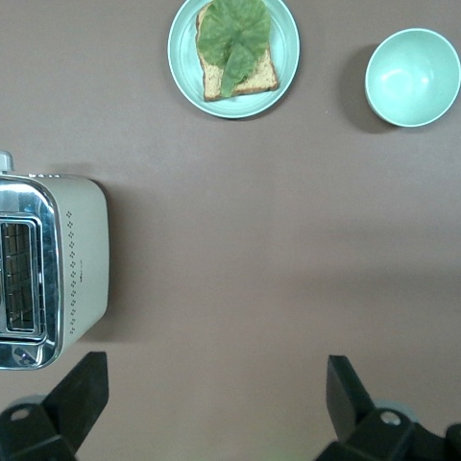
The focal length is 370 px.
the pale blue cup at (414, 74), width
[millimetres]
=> About 131 mm.
